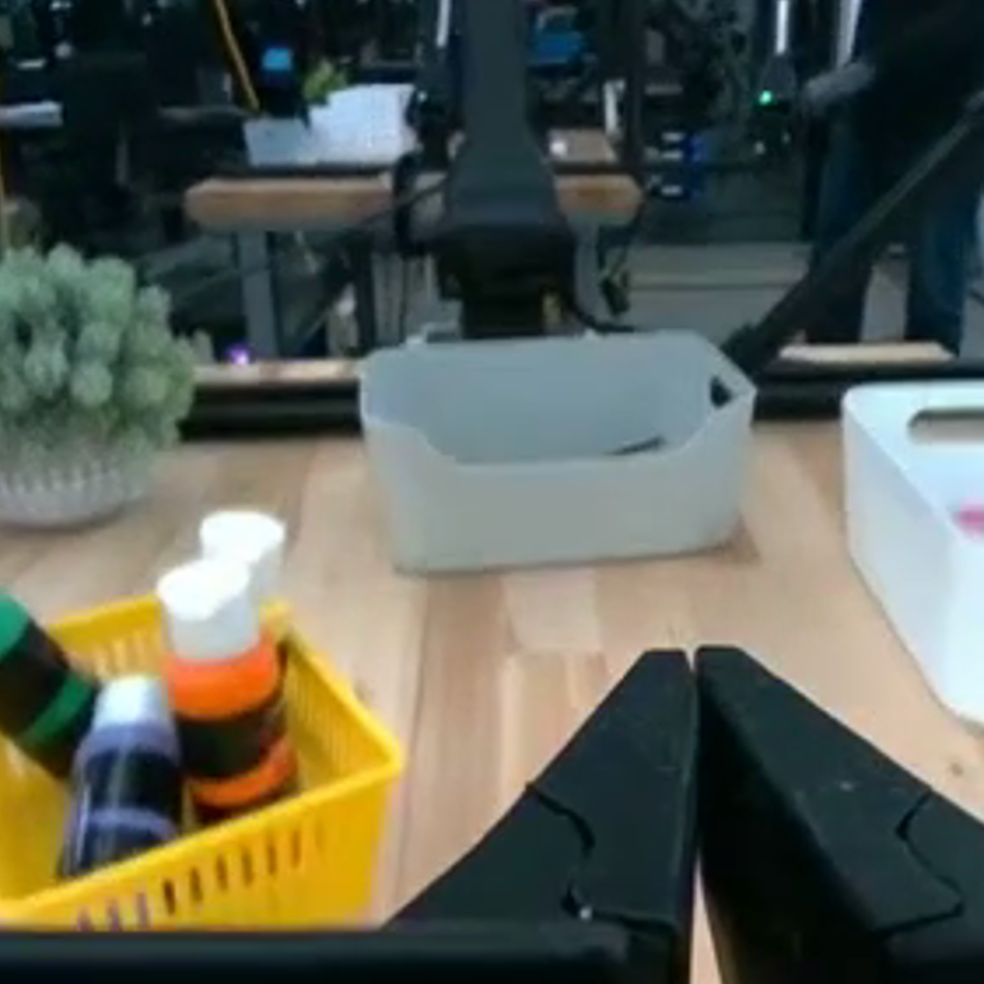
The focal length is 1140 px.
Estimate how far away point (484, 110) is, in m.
0.691
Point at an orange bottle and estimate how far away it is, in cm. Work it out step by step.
Position in the image: (225, 660)
Edges: (170, 699), (283, 674)
Apparent size = sqrt((283 - 170)**2 + (699 - 674)**2) = 116 px
Actual size ~ 3.3 cm
Depth = focal length * actual size / apparent size = 1140 * 3.3 / 116 = 32.4 cm
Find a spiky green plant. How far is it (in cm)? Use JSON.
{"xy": [47, 362], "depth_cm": 55.1}
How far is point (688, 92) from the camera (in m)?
3.095
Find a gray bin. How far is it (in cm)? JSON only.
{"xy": [569, 407], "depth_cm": 66.9}
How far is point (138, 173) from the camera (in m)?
3.779
